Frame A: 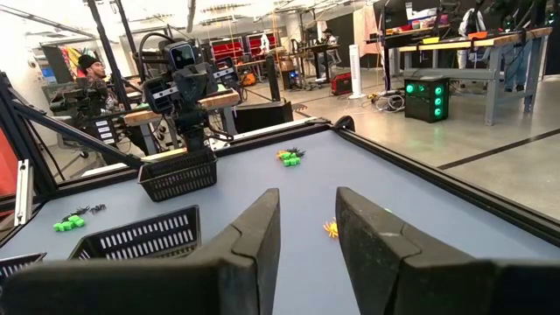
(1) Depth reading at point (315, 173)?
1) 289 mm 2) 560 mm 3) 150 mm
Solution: 2) 560 mm
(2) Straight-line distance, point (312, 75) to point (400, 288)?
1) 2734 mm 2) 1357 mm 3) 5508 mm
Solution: 3) 5508 mm
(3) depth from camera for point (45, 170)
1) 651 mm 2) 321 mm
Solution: 1) 651 mm
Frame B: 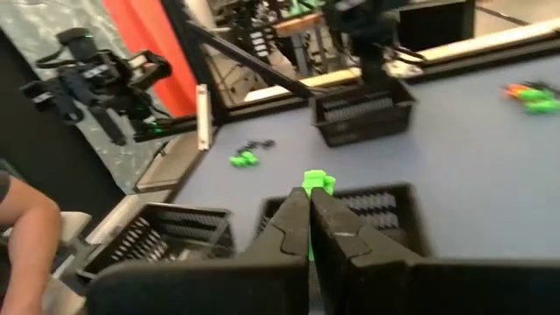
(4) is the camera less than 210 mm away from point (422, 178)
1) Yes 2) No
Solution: 2) No
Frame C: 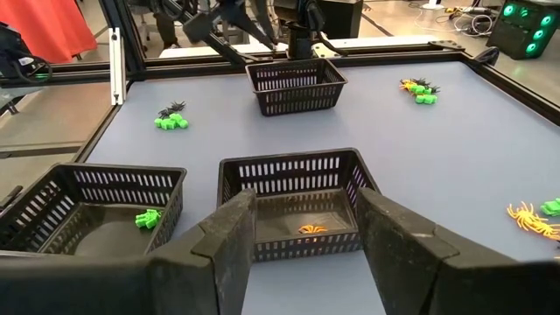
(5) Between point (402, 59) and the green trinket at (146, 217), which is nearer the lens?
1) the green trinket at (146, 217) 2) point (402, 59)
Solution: 1) the green trinket at (146, 217)
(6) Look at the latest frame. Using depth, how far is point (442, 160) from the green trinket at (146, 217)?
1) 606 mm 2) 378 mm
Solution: 2) 378 mm
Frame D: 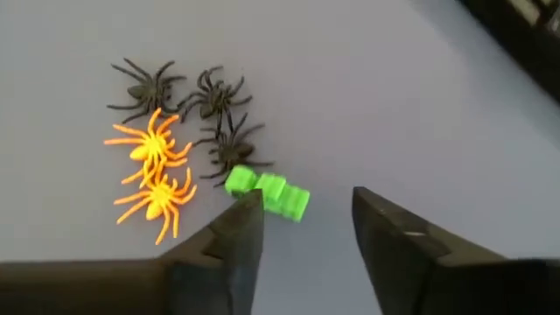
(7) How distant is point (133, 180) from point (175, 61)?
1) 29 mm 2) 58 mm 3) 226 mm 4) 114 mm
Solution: 2) 58 mm
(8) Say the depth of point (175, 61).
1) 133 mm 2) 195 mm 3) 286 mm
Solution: 1) 133 mm
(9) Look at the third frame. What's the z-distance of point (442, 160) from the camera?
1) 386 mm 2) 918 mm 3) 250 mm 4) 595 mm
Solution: 1) 386 mm
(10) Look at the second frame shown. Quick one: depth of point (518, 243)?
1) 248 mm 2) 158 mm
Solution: 1) 248 mm
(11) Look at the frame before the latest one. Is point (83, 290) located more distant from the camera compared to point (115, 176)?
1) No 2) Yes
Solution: 1) No
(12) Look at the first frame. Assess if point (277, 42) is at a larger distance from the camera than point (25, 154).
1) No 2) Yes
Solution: 2) Yes
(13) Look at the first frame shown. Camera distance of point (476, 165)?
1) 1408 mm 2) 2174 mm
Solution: 2) 2174 mm
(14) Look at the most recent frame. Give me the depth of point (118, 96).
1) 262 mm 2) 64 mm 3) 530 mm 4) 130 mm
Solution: 4) 130 mm
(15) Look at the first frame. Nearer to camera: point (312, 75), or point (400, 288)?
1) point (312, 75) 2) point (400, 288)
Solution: 2) point (400, 288)
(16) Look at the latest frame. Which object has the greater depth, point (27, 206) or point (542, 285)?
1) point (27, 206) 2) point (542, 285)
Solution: 1) point (27, 206)
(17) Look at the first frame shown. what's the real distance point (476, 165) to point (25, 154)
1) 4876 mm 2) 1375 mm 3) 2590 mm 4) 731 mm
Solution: 3) 2590 mm
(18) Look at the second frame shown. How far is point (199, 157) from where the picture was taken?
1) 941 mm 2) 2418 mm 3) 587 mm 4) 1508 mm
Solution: 3) 587 mm
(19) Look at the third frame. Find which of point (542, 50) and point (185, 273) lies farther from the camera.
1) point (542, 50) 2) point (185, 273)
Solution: 1) point (542, 50)
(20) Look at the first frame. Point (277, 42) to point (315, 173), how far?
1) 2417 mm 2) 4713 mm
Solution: 2) 4713 mm
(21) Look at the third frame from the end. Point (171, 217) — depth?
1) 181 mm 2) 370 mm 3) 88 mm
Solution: 2) 370 mm
